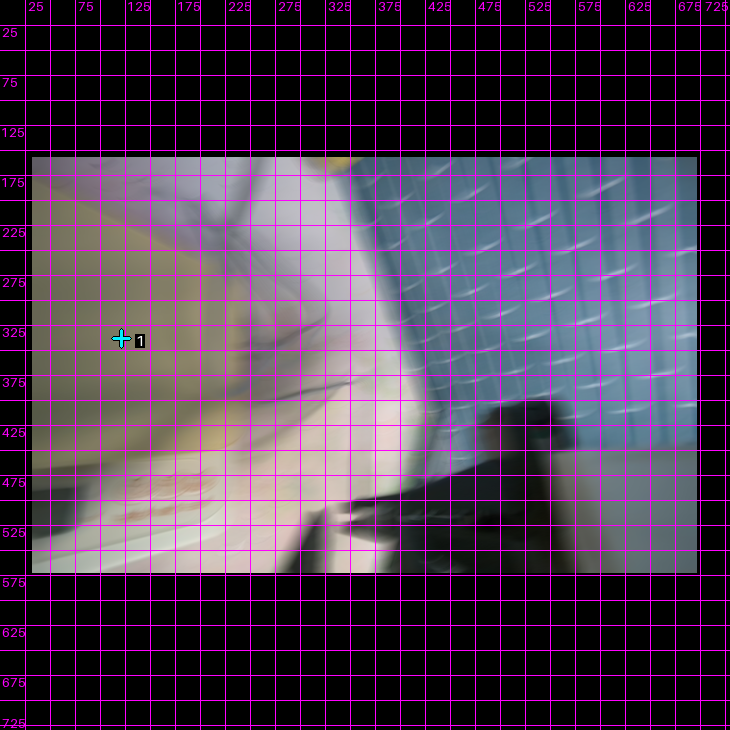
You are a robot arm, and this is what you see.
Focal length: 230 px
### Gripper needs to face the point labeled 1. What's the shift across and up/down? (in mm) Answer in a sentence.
128 mm to the left and 50 mm up should do it.

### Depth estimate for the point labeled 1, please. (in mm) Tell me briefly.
Approximately 127 mm.

